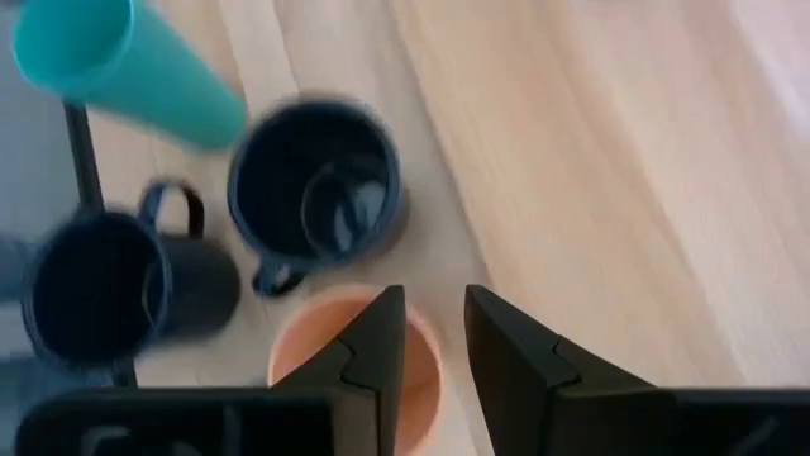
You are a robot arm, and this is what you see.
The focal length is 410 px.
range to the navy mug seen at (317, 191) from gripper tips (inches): 9.1
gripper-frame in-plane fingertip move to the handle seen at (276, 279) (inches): left 3.5, down 2.4
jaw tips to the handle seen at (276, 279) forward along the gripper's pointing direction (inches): 5.1
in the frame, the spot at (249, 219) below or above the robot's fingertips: above
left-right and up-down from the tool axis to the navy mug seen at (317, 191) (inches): left 3.1, down 1.1
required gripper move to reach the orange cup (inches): left 1.5, down 1.5, forward 2.5
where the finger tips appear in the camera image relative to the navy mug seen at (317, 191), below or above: below
